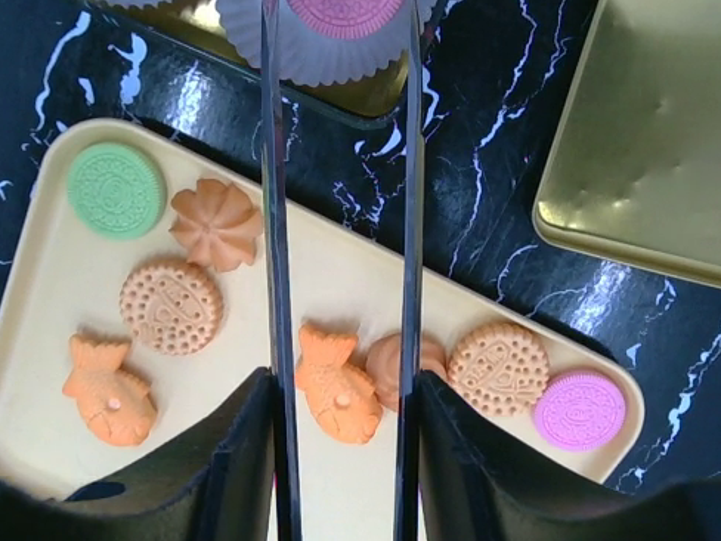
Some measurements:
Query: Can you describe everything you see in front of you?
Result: A cream tray on a dark marbled surface holds cookie-shaped pieces in green, orange, tan and pink, including two fish shapes. Above it is a gold-toned container with pale fluted paper cups, one holding a pink round piece, and another gold-toned metal tray or lid sits at the right. My two gripper fingers reach up the middle of the view.
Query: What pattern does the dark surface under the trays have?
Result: White marble-like veins
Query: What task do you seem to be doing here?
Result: I seem to be moving cookie-shaped pieces between the cream tray and the gold-toned container with paper cups.
Query: Find the depth of the liner @ (318, 55). Use mm.
Result: 218 millimeters
